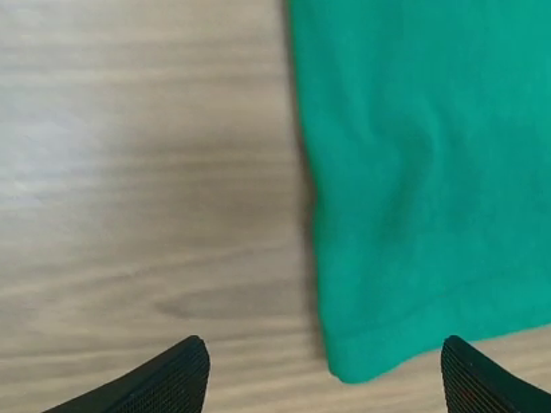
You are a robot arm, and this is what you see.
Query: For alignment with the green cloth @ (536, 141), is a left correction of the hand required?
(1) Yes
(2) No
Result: (2)
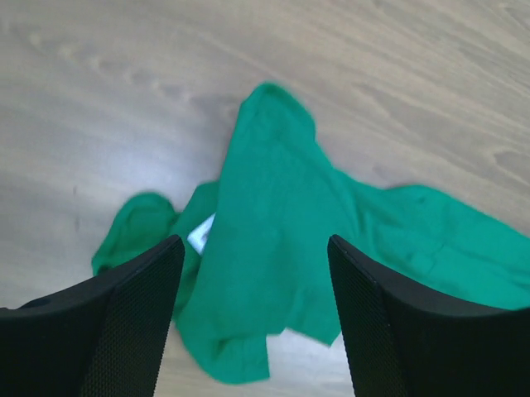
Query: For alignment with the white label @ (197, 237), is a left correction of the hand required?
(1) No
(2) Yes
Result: (2)
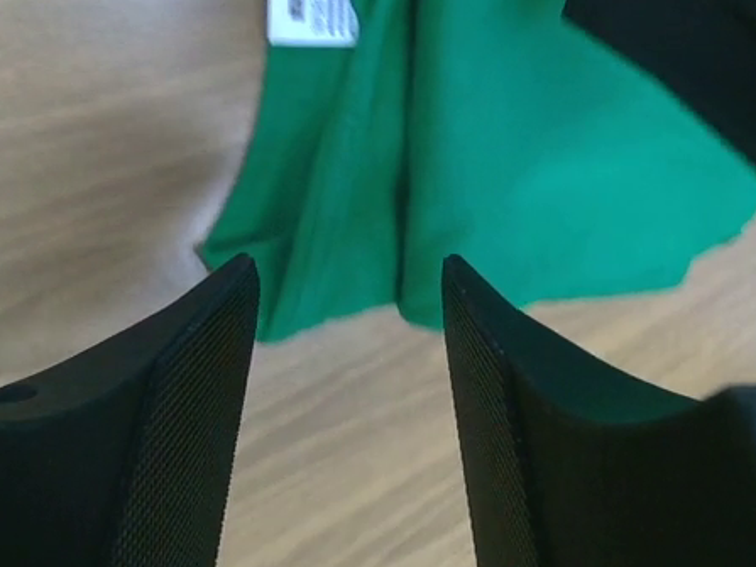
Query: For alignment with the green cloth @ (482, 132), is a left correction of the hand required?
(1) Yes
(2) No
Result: (2)
